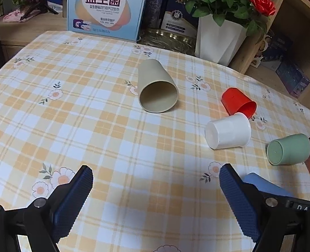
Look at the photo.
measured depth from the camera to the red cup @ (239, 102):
340 mm
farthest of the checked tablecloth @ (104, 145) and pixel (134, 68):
pixel (134, 68)
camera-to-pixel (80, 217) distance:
192 mm
